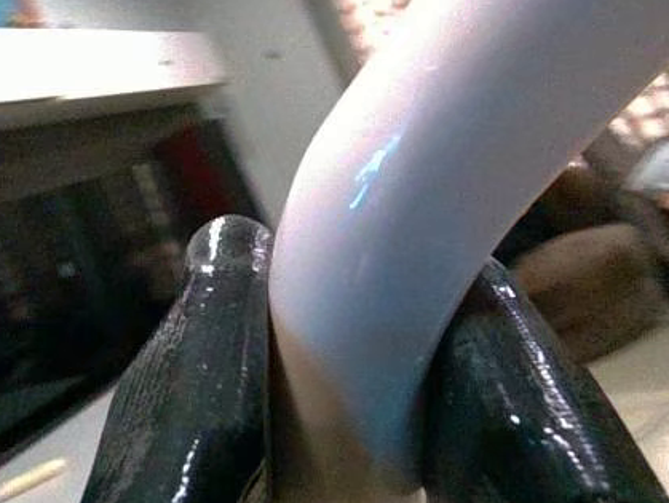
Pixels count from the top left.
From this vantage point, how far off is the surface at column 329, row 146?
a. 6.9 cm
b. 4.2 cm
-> a
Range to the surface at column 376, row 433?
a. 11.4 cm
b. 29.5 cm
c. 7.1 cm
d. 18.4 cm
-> c
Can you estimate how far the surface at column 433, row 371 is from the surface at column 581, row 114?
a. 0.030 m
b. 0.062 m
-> a
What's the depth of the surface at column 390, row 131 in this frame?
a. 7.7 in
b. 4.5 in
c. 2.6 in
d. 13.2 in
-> c
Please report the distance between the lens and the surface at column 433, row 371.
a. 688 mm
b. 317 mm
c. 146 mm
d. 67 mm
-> d
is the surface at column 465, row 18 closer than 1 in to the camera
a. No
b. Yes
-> a
